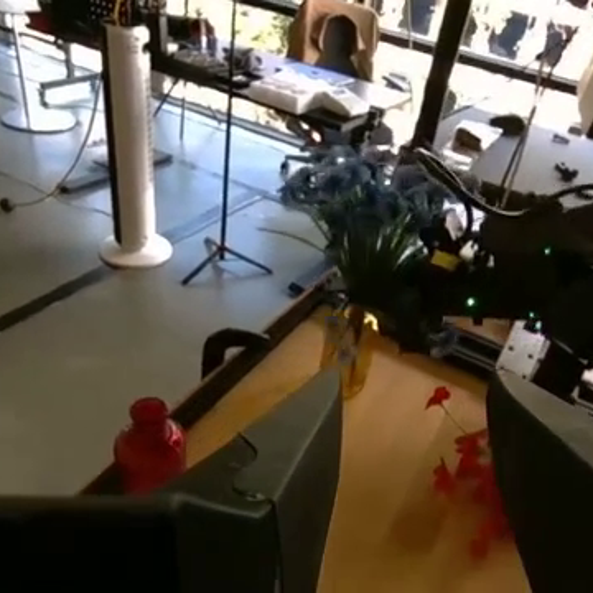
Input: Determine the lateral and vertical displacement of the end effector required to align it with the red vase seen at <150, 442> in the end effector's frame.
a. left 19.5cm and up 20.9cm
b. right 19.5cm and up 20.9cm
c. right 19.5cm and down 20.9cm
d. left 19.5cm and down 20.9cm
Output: d
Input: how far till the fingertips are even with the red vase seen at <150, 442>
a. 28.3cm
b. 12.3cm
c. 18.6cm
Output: a
